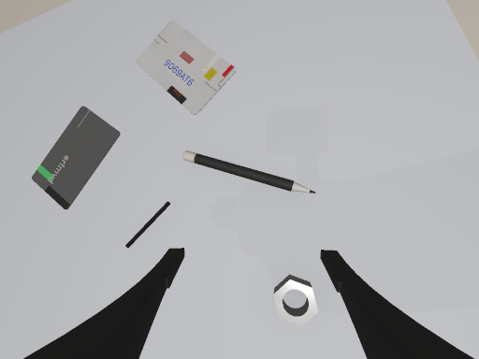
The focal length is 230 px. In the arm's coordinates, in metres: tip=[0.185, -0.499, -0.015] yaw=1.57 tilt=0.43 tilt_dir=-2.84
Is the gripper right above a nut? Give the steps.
Nut: at (289, 311)
Where the gripper would land: (264, 236)
Gap right in the image ≈ 0.016 m
Gap up in the image ≈ -0.048 m
Image right, in the arm's axes = (cos(yaw), sin(yaw)) = (cos(1.57), sin(1.57)) = (0.001, 1.000)
Image up, in the arm's axes = (-sin(yaw), cos(yaw)) = (-1.000, 0.001)
Move = gap right · image right + gap up · image up = 0.016 · (0.001, 1.000) + (-0.048) · (-1.000, 0.001) = (0.048, 0.016) m
Target = tip + move = (0.185, -0.499) + (0.048, 0.016) = (0.233, -0.483) m
Length of the move = √(0.048² + 0.016²) = 0.051 m
Lined up (within 0.02 m)? 0.051 ≥ 0.02, so no
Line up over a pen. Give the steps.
Pen: at (245, 172)
Where the gripper would land: (264, 236)
Gap right in the image ≈ -0.014 m
Gap up in the image ≈ 0.048 m
Image right, in the arm's axes = (cos(yaw), sin(yaw)) = (cos(1.57), sin(1.57)) = (0.001, 1.000)
Image up, in the arm's axes = (-sin(yaw), cos(yaw)) = (-1.000, 0.001)
Move = gap right · image right + gap up · image up = -0.014 · (0.001, 1.000) + 0.048 · (-1.000, 0.001) = (-0.048, -0.014) m
Target = tip + move = (0.185, -0.499) + (-0.048, -0.014) = (0.137, -0.513) m
Length of the move = √((-0.048)² + (-0.014)²) = 0.050 m
Lined up before the move (within 0.02 m)? 0.050 ≥ 0.02, so no
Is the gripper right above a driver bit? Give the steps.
Driver bit: at (148, 224)
Where the gripper would land: (264, 236)
Gap right in the image ≈ -0.095 m
Gap up in the image ≈ 0.008 m
Image right, in the arm's axes = (cos(yaw), sin(yaw)) = (cos(1.57), sin(1.57)) = (0.001, 1.000)
Image up, in the arm's axes = (-sin(yaw), cos(yaw)) = (-1.000, 0.001)
Move = gap right · image right + gap up · image up = -0.095 · (0.001, 1.000) + 0.008 · (-1.000, 0.001) = (-0.008, -0.095) m
Target = tip + move = (0.185, -0.499) + (-0.008, -0.095) = (0.177, -0.594) m
Length of the move = √((-0.008)² + (-0.095)²) = 0.095 m
Lined up (within 0.02 m)? 0.095 ≥ 0.02, so no
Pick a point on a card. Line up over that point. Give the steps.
Card: at (185, 66)
Where the gripper would land: (264, 236)
Gap right in the image ≈ -0.069 m
Gap up in the image ≈ 0.147 m
Image right, in the arm's axes = (cos(yaw), sin(yaw)) = (cos(1.57), sin(1.57)) = (0.001, 1.000)
Image up, in the arm's axes = (-sin(yaw), cos(yaw)) = (-1.000, 0.001)
Move = gap right · image right + gap up · image up = -0.069 · (0.001, 1.000) + 0.147 · (-1.000, 0.001) = (-0.147, -0.069) m
Target = tip + move = (0.185, -0.499) + (-0.147, -0.069) = (0.038, -0.568) m
Length of the move = √((-0.147)² + (-0.069)²) = 0.162 m
Lined up before the move (within 0.02 m)? 0.162 ≥ 0.02, so no
